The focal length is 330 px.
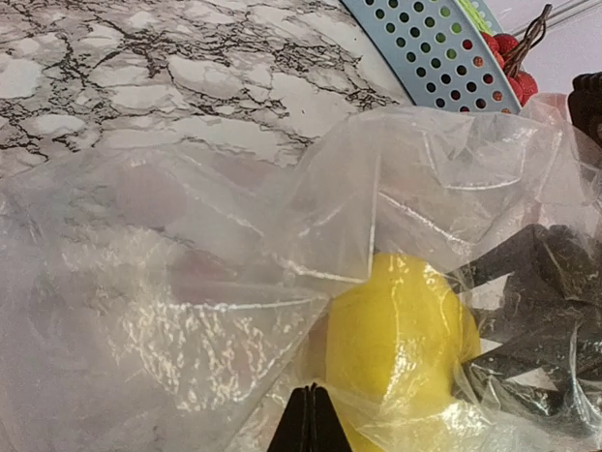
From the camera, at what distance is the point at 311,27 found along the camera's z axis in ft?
0.667

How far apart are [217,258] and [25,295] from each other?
76 mm

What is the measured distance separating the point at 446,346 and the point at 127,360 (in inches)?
4.32

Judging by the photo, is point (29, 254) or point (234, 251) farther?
point (234, 251)

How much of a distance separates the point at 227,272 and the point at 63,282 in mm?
63

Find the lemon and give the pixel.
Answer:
[398, 331]

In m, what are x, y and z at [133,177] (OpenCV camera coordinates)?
(-0.065, -0.019, 0.115)

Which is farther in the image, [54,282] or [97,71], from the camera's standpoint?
[97,71]

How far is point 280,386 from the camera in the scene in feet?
0.384

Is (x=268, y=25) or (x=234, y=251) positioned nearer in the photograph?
(x=234, y=251)

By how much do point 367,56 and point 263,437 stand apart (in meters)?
0.262

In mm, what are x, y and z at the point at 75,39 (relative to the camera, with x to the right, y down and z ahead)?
(-103, -85, 107)

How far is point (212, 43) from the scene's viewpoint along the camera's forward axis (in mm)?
152

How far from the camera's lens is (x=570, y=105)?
9.6 cm

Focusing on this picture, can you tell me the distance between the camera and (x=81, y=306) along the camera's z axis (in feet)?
0.307

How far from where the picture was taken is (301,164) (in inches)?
6.29

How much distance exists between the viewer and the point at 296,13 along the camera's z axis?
0.652 ft

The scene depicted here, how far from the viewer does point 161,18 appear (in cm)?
13.6
